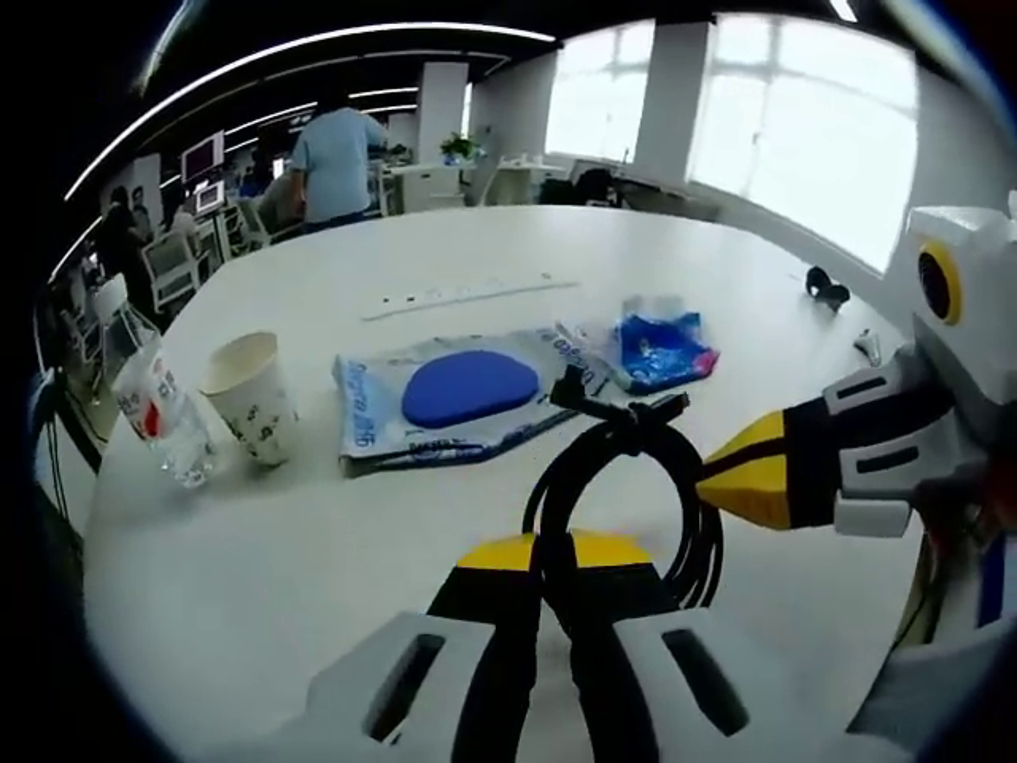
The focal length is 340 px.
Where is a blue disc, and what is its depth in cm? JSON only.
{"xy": [471, 385], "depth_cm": 26.1}
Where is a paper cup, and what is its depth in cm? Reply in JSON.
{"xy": [256, 404], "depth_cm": 15.4}
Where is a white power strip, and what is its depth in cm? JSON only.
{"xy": [499, 286], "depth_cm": 43.1}
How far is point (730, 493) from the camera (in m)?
0.12
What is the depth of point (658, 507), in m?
0.20
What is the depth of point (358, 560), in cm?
15.5
